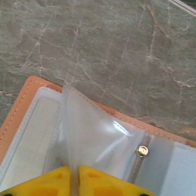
Lateral offset direction of the card holder at (7, 131) relative to the TCP: left or right?
Hmm, left.
How long is a straight line from the fingertips to the snap at (141, 151)?
4.1 centimetres, roughly.
What forward advance puts the fingertips level with the card holder at (7, 131)?
Approximately 2.2 centimetres.
